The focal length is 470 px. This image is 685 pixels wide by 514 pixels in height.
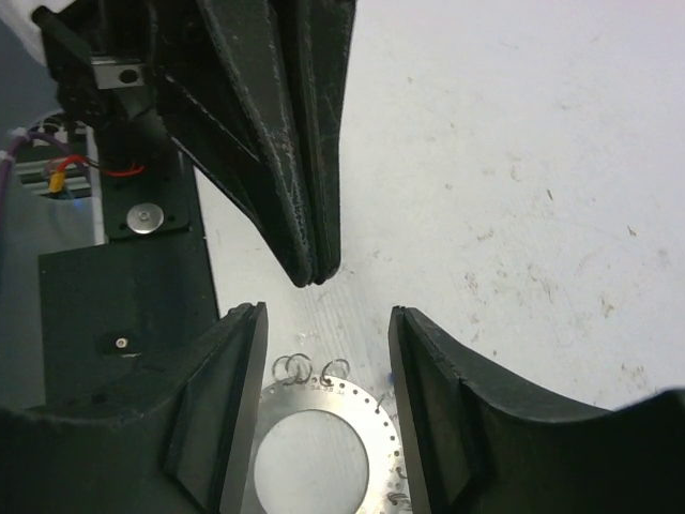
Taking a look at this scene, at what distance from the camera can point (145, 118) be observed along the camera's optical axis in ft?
1.21

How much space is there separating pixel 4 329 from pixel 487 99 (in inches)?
20.06

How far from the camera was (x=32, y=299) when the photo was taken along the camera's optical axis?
360 mm

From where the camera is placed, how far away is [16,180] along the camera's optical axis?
395mm

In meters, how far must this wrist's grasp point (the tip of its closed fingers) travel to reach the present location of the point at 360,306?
0.26

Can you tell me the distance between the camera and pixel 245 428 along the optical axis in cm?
12.6

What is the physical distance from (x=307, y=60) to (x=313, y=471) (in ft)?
1.02

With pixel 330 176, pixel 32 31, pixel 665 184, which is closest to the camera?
pixel 330 176

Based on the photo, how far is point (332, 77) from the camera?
0.12m

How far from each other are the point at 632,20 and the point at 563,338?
0.47m

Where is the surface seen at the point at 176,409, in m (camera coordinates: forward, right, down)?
(0.071, -0.026, 0.023)

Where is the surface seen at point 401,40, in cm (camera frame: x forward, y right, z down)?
(53.4, 6.8, -25.0)

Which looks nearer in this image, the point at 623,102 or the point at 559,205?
the point at 559,205

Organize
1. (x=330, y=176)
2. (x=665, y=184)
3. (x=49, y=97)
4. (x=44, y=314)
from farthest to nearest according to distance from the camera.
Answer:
(x=665, y=184)
(x=49, y=97)
(x=44, y=314)
(x=330, y=176)

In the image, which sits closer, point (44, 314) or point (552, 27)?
point (44, 314)

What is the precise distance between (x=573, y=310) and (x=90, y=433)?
457 mm

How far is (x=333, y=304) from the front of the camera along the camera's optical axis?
39.9cm

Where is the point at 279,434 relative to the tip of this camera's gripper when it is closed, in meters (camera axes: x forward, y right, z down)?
(0.204, -0.043, 0.117)

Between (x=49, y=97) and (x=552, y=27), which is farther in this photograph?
(x=552, y=27)

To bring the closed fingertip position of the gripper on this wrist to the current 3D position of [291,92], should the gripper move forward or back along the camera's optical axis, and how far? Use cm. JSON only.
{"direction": "back", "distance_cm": 2.7}

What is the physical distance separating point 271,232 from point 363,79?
0.41 metres

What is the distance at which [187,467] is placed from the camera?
0.08 metres

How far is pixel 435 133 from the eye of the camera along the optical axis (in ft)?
1.60

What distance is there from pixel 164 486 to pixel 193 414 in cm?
1.4

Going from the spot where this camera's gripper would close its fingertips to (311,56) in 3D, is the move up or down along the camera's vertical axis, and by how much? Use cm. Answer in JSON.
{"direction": "up", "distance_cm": 7.0}

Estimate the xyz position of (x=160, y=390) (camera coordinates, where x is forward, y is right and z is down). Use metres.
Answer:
(0.078, -0.031, 0.023)

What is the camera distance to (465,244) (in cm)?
44.3
